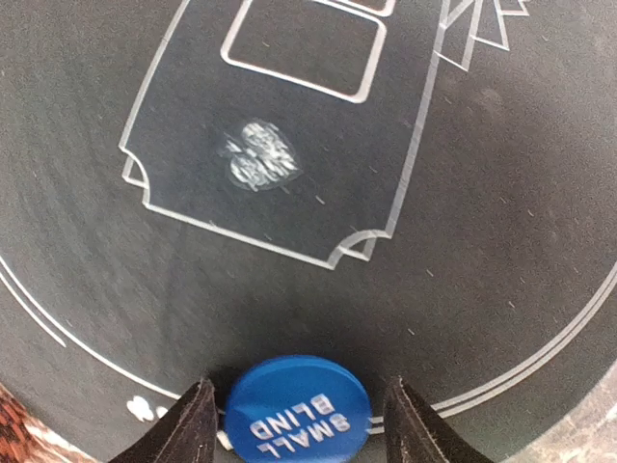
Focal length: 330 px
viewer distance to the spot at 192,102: 9.1 cm
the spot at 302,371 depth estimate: 8.9 cm
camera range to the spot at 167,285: 9.3 cm
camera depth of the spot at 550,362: 10.5 cm
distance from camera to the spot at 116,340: 9.3 cm
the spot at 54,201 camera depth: 8.9 cm
